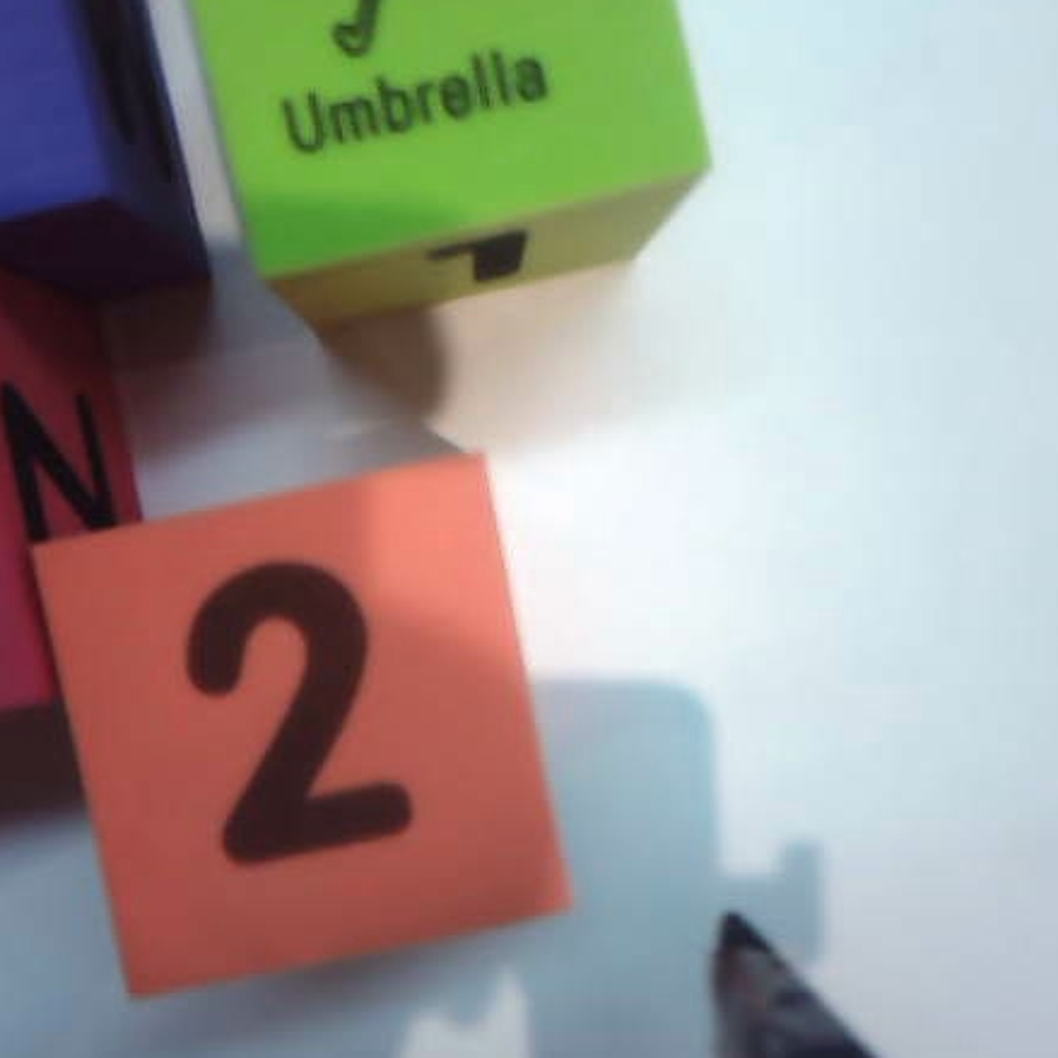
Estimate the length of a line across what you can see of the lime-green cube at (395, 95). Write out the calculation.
True size ≈ 5.0 cm
Opposite edges: (216, 135), (682, 32)
Size in the image = sqrt((682 - 216)^2 + (135 - 32)^2) = 477 px
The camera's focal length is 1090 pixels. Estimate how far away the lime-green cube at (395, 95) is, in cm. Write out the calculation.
Distance = focal length * true size / size in the image = 1090 * 5.0 / 477 = 11.4 cm
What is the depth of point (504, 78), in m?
0.115
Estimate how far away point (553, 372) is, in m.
0.165
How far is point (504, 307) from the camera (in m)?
0.165
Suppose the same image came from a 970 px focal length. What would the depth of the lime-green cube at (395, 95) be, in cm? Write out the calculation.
Distance = focal length * true size / size in the image = 970 * 5.0 / 477 = 10.2 cm
